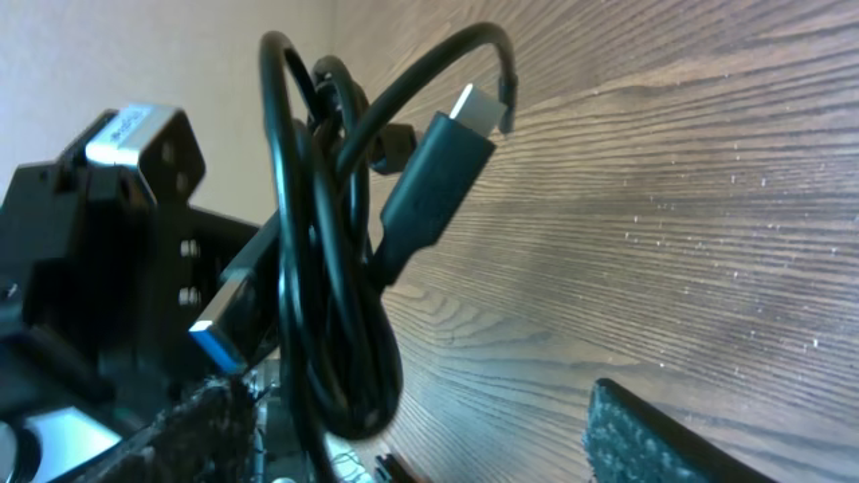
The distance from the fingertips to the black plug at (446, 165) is 5.3 cm.
